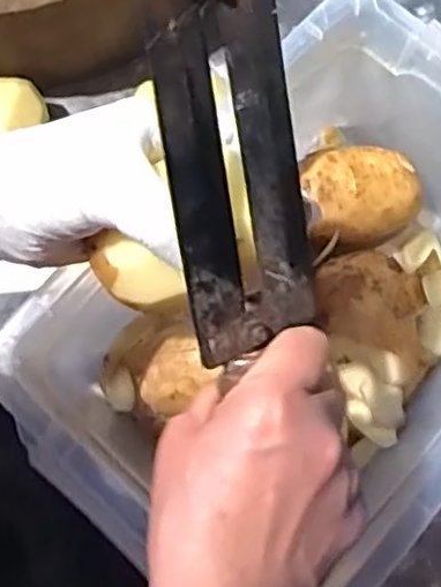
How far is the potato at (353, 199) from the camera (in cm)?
51.1
